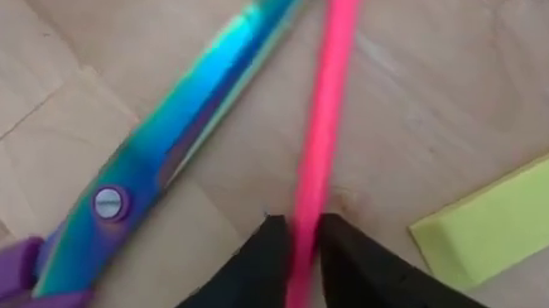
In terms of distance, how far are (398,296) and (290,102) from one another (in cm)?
4.6

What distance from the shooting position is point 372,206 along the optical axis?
9.3 cm

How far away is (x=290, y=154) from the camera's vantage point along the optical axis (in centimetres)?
9.2

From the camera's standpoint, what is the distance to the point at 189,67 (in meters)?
0.09

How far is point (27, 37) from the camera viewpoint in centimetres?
8.6

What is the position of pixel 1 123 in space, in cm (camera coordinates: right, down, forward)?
(-5.8, -0.7, 8.5)

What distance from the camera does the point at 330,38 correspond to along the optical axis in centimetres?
9.0

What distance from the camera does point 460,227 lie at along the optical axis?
92 millimetres

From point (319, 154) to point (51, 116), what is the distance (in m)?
0.06

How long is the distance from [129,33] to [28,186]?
0.04 m

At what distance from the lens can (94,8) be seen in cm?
8.8

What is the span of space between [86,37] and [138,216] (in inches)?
1.59

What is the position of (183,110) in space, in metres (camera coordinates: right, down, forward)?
(-0.019, -0.009, 0.087)

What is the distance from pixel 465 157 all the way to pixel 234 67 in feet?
0.18

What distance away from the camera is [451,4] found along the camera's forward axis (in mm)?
96

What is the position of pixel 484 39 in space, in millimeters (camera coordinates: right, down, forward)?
(48, -26, 96)

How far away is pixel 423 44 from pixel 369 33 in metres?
0.01

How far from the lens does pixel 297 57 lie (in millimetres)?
90
